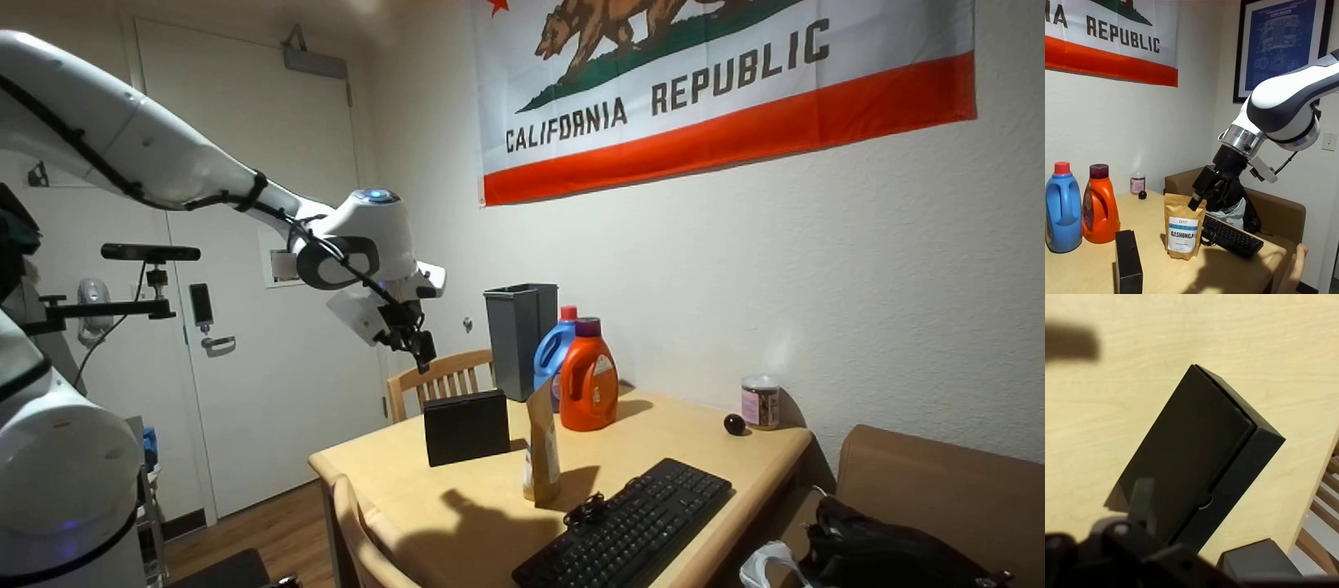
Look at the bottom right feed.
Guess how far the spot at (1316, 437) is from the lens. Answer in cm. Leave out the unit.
64.6
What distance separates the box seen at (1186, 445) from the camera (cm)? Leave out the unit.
42.3
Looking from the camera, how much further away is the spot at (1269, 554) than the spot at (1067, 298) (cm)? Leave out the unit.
37.1
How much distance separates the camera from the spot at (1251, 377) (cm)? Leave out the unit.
51.0
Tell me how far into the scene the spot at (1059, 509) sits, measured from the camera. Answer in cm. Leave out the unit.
50.3
